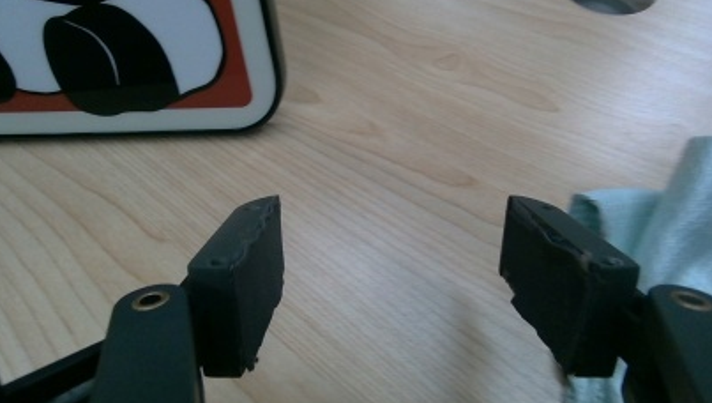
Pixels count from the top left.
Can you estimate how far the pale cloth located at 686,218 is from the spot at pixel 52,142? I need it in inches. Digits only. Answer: 10.2
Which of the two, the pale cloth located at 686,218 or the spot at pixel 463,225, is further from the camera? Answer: spot at pixel 463,225
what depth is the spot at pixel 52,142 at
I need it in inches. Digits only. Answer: 7.3
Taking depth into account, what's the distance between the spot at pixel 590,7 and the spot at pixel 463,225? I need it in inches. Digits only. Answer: 6.2
